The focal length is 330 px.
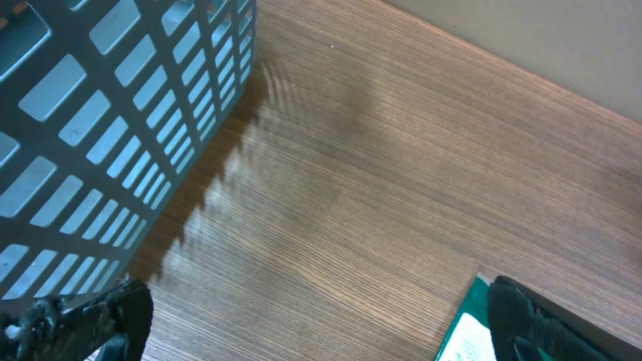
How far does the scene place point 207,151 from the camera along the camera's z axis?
346 millimetres

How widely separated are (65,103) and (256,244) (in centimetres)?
21.2

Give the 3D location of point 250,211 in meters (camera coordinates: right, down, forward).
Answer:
(-0.073, 0.030, 0.329)

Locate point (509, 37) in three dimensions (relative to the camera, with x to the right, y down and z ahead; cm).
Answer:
(24.3, -18.7, 42.0)

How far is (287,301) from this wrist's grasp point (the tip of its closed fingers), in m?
0.225

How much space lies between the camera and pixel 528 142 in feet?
1.312

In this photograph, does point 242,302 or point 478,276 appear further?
point 478,276

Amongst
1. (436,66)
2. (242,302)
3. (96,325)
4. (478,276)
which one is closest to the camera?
(96,325)

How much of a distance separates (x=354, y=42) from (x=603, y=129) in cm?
34.4

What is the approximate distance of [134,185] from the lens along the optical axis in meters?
0.216

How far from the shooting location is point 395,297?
31.7 cm

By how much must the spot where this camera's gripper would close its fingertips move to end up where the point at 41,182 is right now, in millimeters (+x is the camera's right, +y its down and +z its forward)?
(-121, -33, 44)

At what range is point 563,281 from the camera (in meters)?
0.342

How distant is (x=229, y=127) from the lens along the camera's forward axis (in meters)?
0.359

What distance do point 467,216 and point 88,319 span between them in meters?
0.355

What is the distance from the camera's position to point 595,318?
0.333 m

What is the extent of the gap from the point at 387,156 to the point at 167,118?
235 millimetres

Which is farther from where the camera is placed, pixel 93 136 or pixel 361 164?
pixel 361 164

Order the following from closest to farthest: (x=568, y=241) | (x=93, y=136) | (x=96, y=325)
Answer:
(x=96, y=325)
(x=93, y=136)
(x=568, y=241)

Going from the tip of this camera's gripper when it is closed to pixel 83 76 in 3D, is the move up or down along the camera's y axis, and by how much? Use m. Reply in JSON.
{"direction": "up", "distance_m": 0.078}

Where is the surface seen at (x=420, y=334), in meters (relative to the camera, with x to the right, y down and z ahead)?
(0.093, 0.146, 0.307)

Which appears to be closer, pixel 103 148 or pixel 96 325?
pixel 96 325

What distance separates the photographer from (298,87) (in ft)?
1.275

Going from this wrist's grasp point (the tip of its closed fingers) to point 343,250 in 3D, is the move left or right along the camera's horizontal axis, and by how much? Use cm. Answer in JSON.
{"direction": "right", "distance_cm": 2.2}

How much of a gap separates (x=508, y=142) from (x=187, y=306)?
398 mm

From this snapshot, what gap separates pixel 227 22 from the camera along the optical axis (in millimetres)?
235

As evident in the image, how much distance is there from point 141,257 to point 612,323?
1.557 ft
